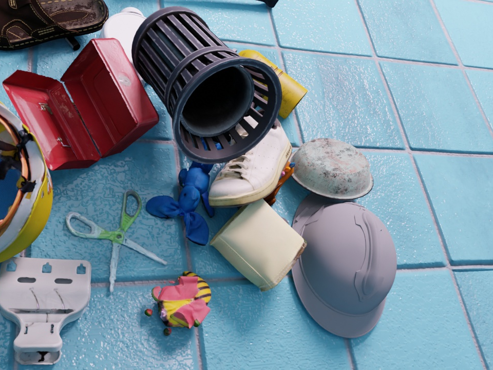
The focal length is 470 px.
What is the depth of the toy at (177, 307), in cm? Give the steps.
Edges: (158, 309), (211, 293)
True size ≈ 8.2 cm
Apparent size = √((211 − 158)² + (309 − 293)²) = 55 px
Distance = focal length × true size / apparent size = 470 × 8.2 / 55 = 70.1 cm
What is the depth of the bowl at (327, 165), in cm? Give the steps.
Edges: (292, 175), (372, 175)
True size ≈ 14.3 cm
Apparent size = 372 − 292 = 80 px
Distance = focal length × true size / apparent size = 470 × 14.3 / 80 = 84.0 cm
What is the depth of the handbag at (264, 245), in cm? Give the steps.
Edges: (231, 217), (289, 271)
True size ≈ 12.4 cm
Apparent size = √((289 − 231)² + (271 − 217)²) = 79 px
Distance = focal length × true size / apparent size = 470 × 12.4 / 79 = 73.8 cm
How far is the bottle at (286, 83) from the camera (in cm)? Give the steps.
Edges: (238, 53), (299, 101)
True size ≈ 15.3 cm
Apparent size = √((299 − 238)² + (101 − 53)²) = 78 px
Distance = focal length × true size / apparent size = 470 × 15.3 / 78 = 92.2 cm
